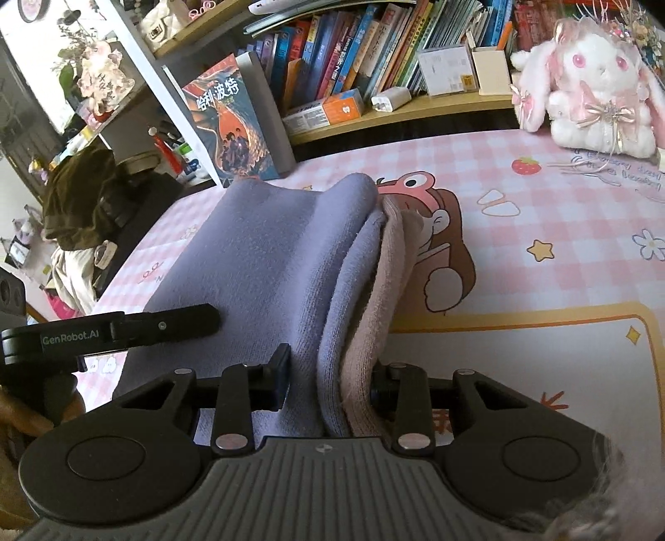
deeper object, the surface at (152, 160) vs the surface at (266, 288) ... surface at (152, 160)
deeper object, the surface at (448, 181) vs the surface at (75, 153) ... surface at (75, 153)
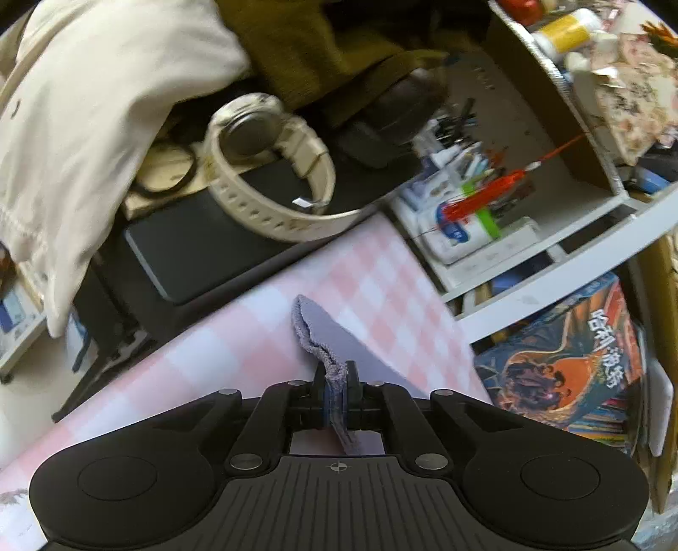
deeper object, the surface at (104, 172) vs the surface at (256, 175) ... surface at (256, 175)
deeper object, the surface at (220, 202) vs the surface at (489, 143) ... surface at (489, 143)
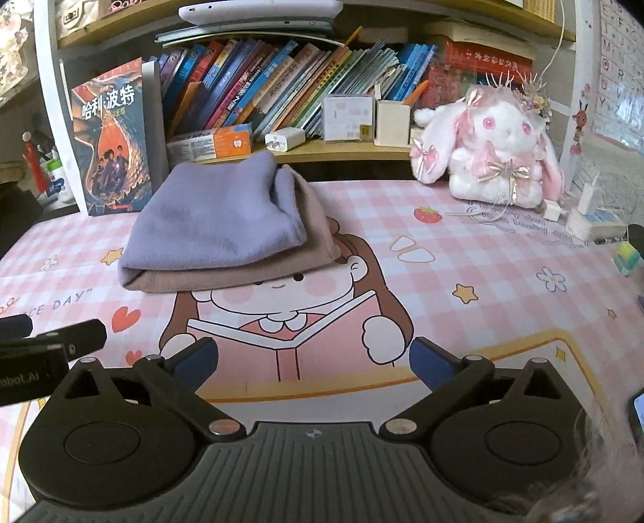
deeper object, the surface at (105, 183) vs the surface at (266, 268) ... surface at (105, 183)
deeper object, the surface at (313, 44) vs the surface at (487, 383) ... surface at (313, 44)
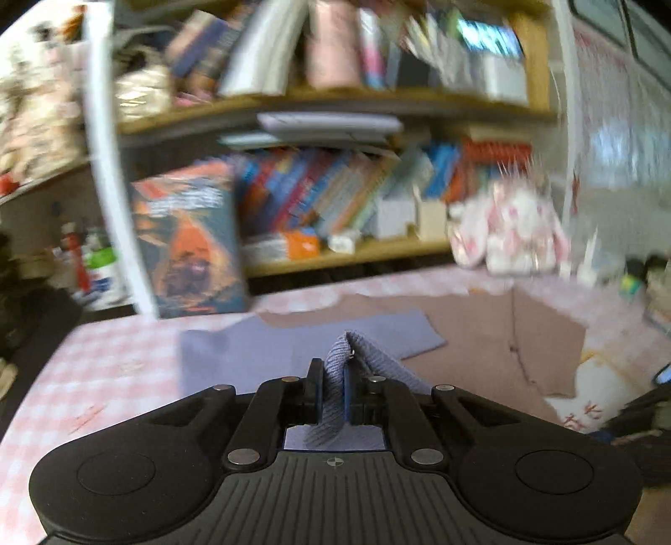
deeper object, the surface at (100, 106) vs the surface at (539, 178) ... surface at (539, 178)
deeper object, the surface at (177, 107) vs the surface at (523, 205) ... surface at (523, 205)
